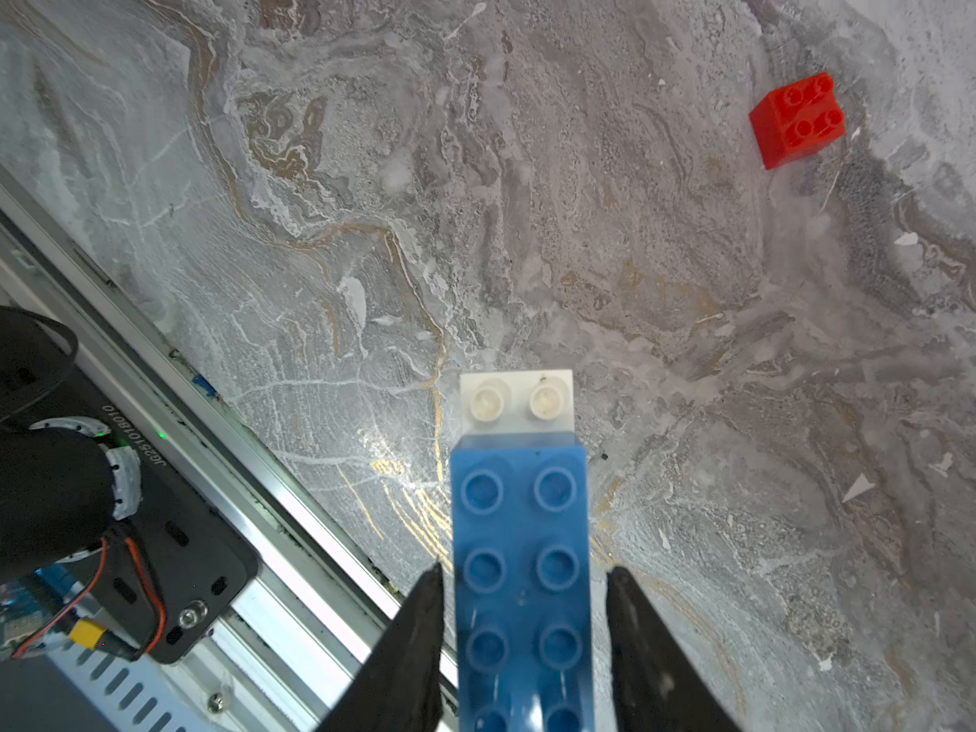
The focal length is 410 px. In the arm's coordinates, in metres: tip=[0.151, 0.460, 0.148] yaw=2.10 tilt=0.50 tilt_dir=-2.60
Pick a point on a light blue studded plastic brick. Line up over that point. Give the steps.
Light blue studded plastic brick: at (516, 476)
Where the gripper would land: (531, 594)
Gap right in the image ≈ -0.003 m
Gap up in the image ≈ 0.027 m
Image right, in the arm's axes = (cos(yaw), sin(yaw)) = (cos(2.10), sin(2.10)) = (-0.505, 0.863)
Image up, in the arm's axes = (-sin(yaw), cos(yaw)) = (-0.863, -0.505)
Move = gap right * image right + gap up * image up = -0.003 * (-0.505, 0.863) + 0.027 * (-0.863, -0.505) = (-0.022, -0.016) m
Goal = tip + move = (0.151, 0.460) + (-0.022, -0.016) = (0.129, 0.444) m
Length of the move = sqrt((-0.022)^2 + (-0.016)^2) = 0.027 m
Already lined up (within 0.02 m)? 0.027 >= 0.02, so no
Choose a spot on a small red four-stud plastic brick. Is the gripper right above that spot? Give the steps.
Small red four-stud plastic brick: at (797, 118)
Where the gripper would land: (531, 594)
Gap right in the image ≈ 0.137 m
Gap up in the image ≈ 0.173 m
Image right, in the arm's axes = (cos(yaw), sin(yaw)) = (cos(2.10), sin(2.10)) = (-0.505, 0.863)
Image up, in the arm's axes = (-sin(yaw), cos(yaw)) = (-0.863, -0.505)
Move = gap right * image right + gap up * image up = 0.137 * (-0.505, 0.863) + 0.173 * (-0.863, -0.505) = (-0.218, 0.031) m
Goal = tip + move = (0.151, 0.460) + (-0.218, 0.031) = (-0.067, 0.491) m
Length of the move = sqrt((-0.218)^2 + 0.031^2) = 0.220 m
Lined up (within 0.02 m)? 0.220 >= 0.02, so no
